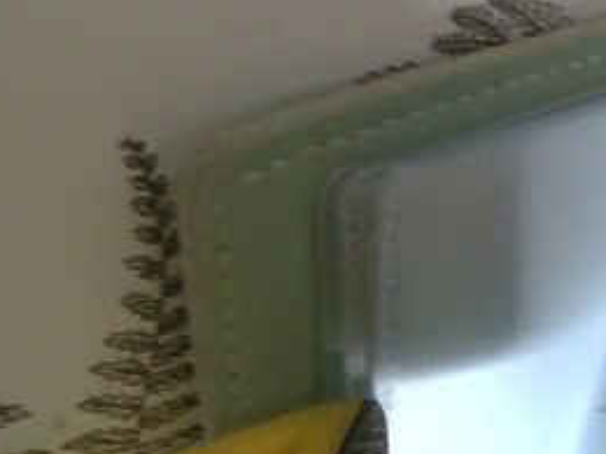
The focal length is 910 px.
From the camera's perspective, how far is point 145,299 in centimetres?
9.0

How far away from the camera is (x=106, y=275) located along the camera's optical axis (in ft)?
0.286

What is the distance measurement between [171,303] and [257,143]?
0.059ft

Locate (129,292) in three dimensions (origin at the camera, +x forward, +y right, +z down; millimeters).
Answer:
(89, -15, 6)

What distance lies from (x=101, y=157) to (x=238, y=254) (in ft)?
0.056

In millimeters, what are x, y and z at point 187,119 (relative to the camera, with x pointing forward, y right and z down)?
(83, -10, -10)

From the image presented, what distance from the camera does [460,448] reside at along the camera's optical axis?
0.369 feet

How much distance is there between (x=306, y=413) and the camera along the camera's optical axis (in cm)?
9.0

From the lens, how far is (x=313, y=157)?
0.089m

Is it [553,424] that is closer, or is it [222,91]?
[222,91]

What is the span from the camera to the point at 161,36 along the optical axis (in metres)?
0.078

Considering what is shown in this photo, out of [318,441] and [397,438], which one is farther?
[397,438]

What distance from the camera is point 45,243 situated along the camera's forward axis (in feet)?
0.271

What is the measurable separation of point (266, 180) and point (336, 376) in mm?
26

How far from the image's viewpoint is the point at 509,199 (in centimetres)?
9.7

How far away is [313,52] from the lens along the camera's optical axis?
0.279 ft

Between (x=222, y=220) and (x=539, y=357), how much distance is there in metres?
0.045

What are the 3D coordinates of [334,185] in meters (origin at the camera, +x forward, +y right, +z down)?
(0.090, 0.003, -0.004)
